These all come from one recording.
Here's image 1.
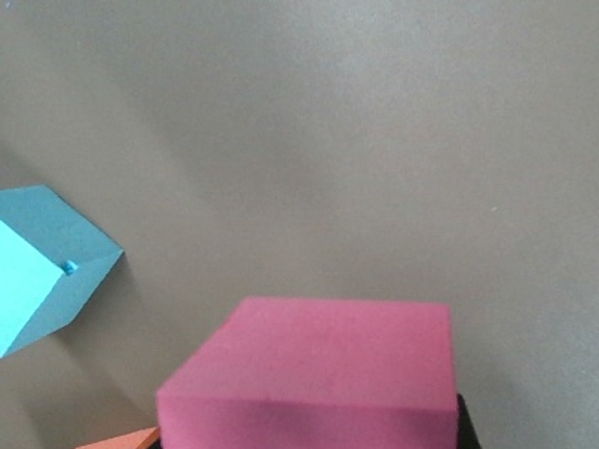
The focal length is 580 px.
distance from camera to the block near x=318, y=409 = 4.4 inches
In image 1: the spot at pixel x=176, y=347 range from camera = 13.8 inches
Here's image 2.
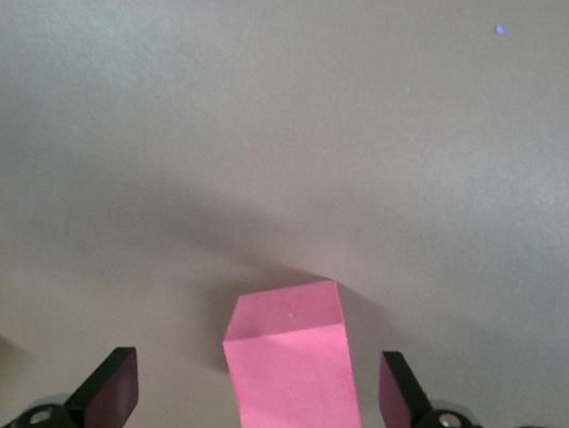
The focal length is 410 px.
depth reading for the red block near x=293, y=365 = 7.8 inches
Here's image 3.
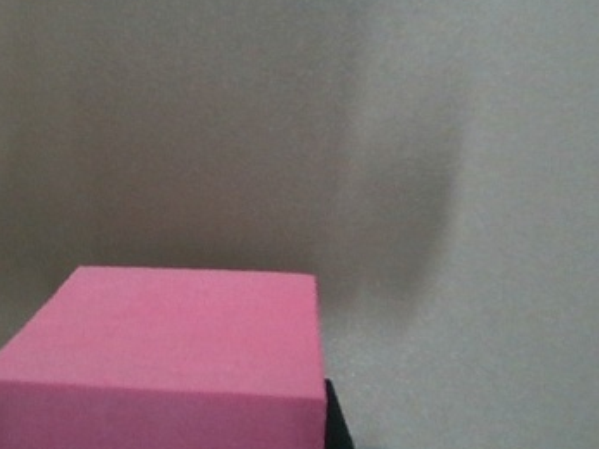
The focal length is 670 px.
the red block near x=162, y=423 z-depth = 4.5 inches
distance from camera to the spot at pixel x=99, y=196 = 6.9 inches
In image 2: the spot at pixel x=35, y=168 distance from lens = 9.7 inches
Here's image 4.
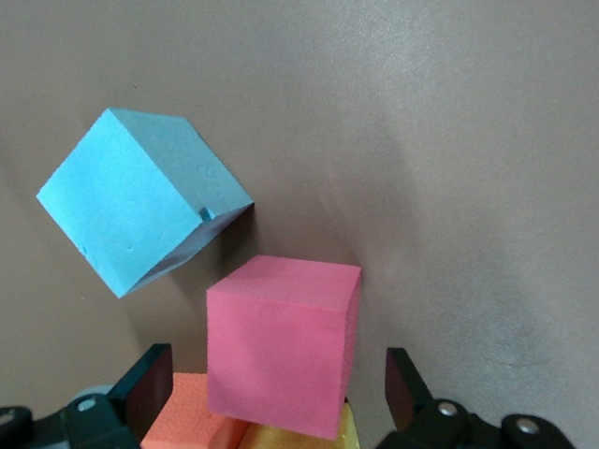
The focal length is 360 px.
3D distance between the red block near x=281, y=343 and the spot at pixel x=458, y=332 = 3.9 inches
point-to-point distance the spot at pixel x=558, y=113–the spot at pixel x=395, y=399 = 5.6 inches
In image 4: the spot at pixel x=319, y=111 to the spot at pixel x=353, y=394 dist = 6.3 inches
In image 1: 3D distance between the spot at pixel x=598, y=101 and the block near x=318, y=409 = 9.7 inches
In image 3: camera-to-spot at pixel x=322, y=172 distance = 6.9 inches
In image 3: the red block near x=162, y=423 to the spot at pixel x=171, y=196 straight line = 2.9 inches
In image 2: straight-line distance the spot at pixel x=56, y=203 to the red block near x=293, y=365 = 6.8 inches
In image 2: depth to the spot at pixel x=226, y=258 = 9.9 inches
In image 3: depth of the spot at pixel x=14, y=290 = 7.1 inches
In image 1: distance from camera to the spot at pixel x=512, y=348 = 12.1 inches
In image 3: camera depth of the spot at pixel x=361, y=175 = 6.9 inches
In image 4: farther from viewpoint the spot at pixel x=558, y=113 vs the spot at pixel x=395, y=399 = The spot at pixel x=558, y=113
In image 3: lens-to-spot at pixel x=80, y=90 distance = 6.7 inches
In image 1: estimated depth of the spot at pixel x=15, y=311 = 11.9 inches
